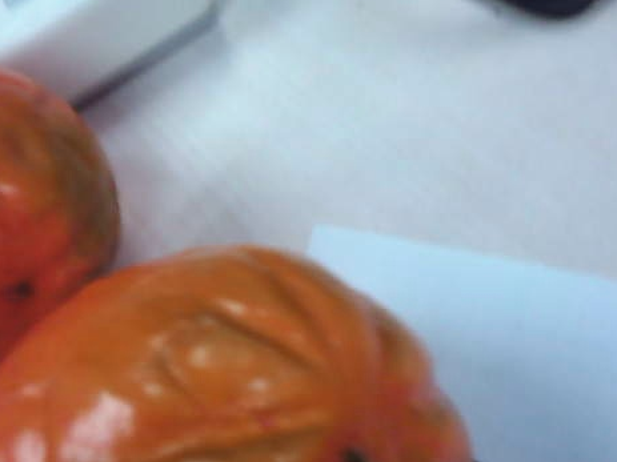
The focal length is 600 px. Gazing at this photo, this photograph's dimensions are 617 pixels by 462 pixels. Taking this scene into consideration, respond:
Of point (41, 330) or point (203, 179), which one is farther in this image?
point (203, 179)

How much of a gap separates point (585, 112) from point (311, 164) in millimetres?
66

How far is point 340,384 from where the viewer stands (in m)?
0.07

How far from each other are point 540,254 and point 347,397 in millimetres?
79

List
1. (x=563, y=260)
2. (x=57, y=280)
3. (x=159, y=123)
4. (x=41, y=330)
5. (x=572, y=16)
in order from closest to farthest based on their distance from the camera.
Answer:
(x=41, y=330) → (x=57, y=280) → (x=563, y=260) → (x=572, y=16) → (x=159, y=123)

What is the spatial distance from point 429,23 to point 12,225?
117 mm

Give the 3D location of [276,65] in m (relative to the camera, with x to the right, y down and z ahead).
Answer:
(-0.009, -0.047, 0.174)

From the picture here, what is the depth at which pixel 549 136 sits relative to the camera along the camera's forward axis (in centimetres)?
14.6

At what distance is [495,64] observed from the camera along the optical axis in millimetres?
156

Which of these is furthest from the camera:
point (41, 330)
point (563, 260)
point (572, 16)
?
point (572, 16)

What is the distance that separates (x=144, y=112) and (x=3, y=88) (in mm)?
61

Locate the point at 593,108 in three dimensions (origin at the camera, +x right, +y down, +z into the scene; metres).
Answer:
(0.066, -0.029, 0.145)

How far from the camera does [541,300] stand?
133mm

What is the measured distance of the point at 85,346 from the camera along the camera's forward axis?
74 mm

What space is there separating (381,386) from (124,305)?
0.04 meters

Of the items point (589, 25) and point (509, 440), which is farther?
point (589, 25)

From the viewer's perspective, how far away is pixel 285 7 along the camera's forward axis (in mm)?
180

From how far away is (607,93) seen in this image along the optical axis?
0.15m

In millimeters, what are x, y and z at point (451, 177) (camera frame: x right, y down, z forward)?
(34, -13, 148)

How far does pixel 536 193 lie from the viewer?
0.465 feet

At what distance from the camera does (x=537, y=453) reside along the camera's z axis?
12.3 cm

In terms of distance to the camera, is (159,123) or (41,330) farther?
(159,123)

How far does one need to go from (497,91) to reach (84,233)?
0.10 m
